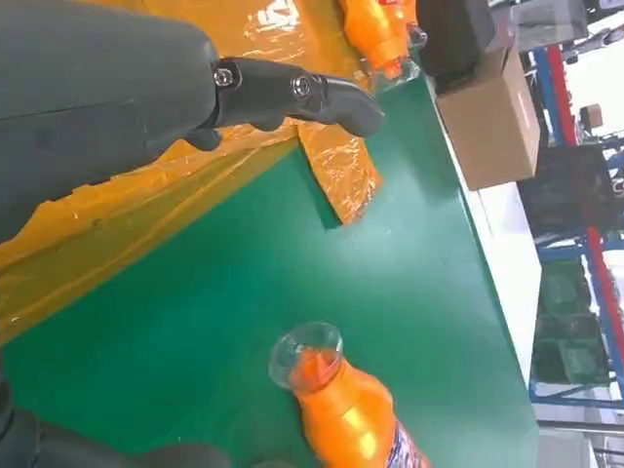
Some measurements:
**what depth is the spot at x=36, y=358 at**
20.0cm

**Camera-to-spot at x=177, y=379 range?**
26.2cm

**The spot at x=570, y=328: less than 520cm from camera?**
yes

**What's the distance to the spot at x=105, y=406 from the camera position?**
22.3cm

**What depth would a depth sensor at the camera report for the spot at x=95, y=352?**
22.3cm

